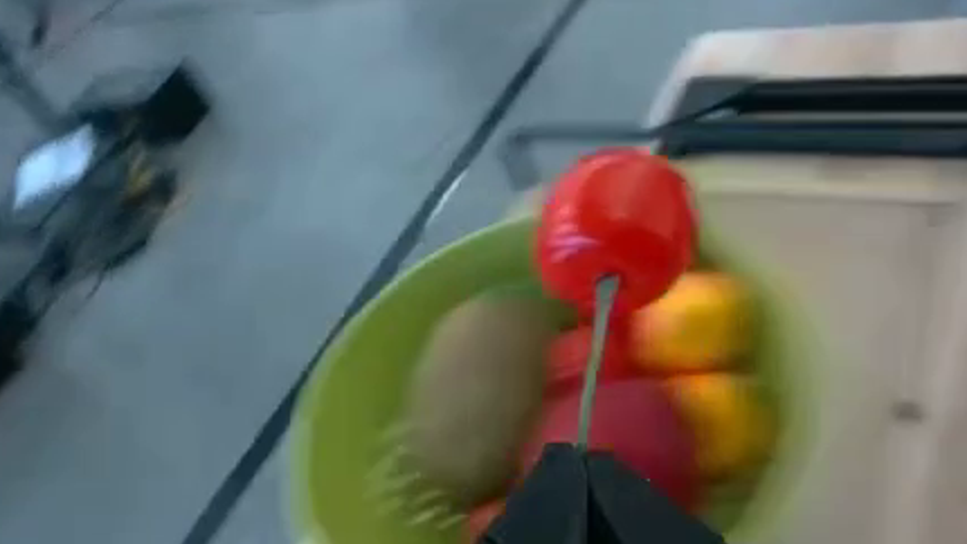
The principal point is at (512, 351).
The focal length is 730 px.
[request] Please state where the green colander is relative to the camera as three numbers (x, y, z) in inches, using axes x right, y down, z forward.
[reply] (-1.8, 2.5, 10.3)
[request] If the camera's axes are x right, y down, z forward, what are the coordinates of the red cherry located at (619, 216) relative to the camera, in inches?
[reply] (0.6, -0.8, 4.3)
